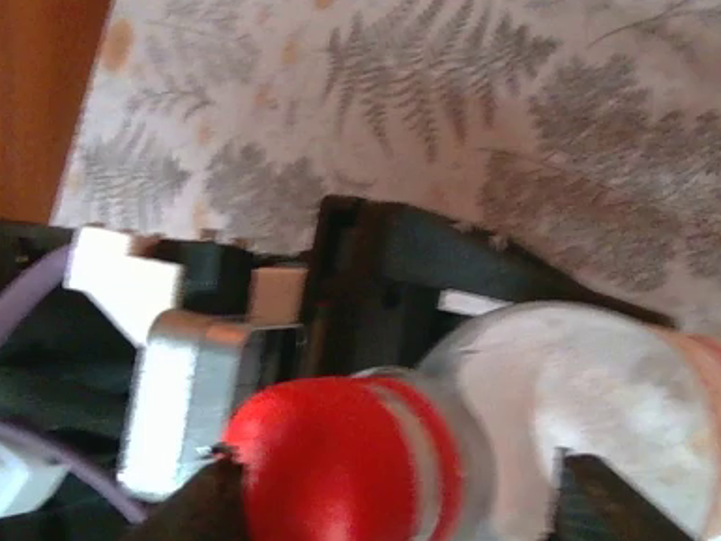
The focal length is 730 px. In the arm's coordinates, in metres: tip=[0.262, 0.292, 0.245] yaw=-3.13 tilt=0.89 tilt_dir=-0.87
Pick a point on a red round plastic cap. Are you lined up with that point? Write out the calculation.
Red round plastic cap: pixel (321, 448)
Spot straight below the gripper: (403, 494)
Offset right in the picture ≈ -0.006 m
Offset up in the picture ≈ 0.006 m
Picture right, in the arm's axes = (cos(yaw), sin(yaw)) = (cos(-3.13), sin(-3.13)) = (-1.000, -0.012)
Picture up, in the arm's axes = (-sin(yaw), cos(yaw)) = (0.012, -1.000)
Move = offset right × picture right + offset up × picture up = -0.006 × (-1.000, -0.012) + 0.006 × (0.012, -1.000) = (0.006, -0.006) m
Target = tip + move = (0.262, 0.292) + (0.006, -0.006) = (0.268, 0.286) m
Distance to move = √(0.006² + (-0.006)²) = 0.008 m
Lined up (within 0.02 m)? 0.008 < 0.02, so yes
